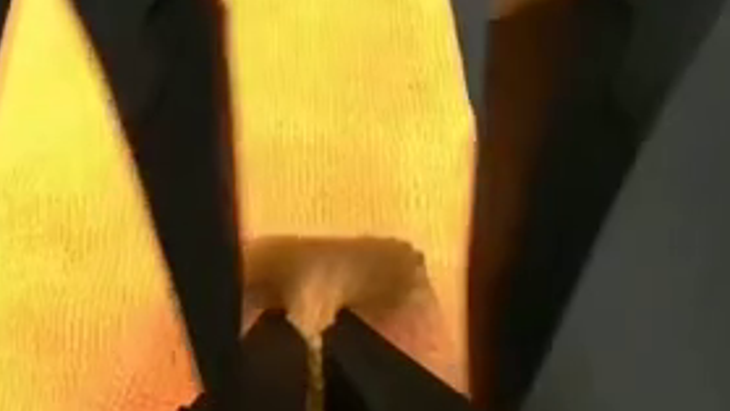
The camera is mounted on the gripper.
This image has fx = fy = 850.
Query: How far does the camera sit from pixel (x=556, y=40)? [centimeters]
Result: That's 9.6 centimeters.
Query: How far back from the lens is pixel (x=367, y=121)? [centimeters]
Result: 25.5 centimeters.
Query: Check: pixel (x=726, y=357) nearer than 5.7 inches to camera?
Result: no
